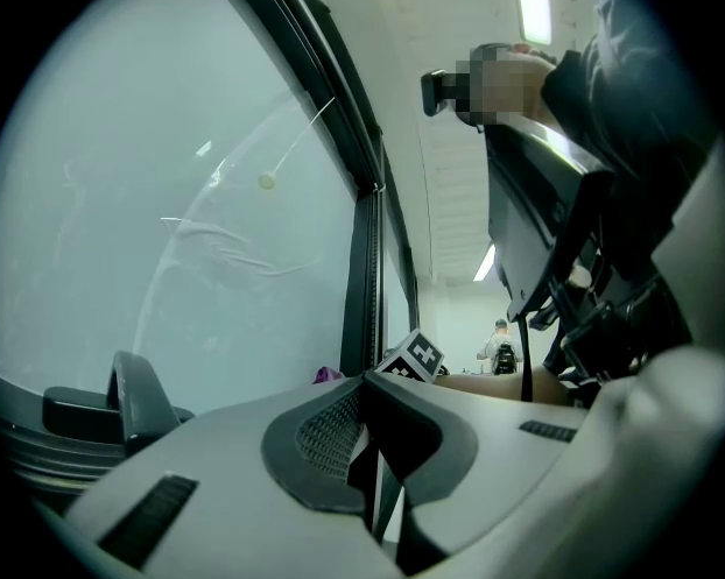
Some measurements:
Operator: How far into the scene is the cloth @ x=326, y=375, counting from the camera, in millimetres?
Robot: Approximately 326 millimetres.
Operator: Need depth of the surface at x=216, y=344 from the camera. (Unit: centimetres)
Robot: Somewhere near 15.7 centimetres.
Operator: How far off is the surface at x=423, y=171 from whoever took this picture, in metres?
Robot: Looks like 1.453 metres.
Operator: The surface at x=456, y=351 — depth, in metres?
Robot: Its depth is about 2.785 metres.
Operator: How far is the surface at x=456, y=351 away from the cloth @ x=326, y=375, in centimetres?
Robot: Roughly 313.5 centimetres in a straight line.
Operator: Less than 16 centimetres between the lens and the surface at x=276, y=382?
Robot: no
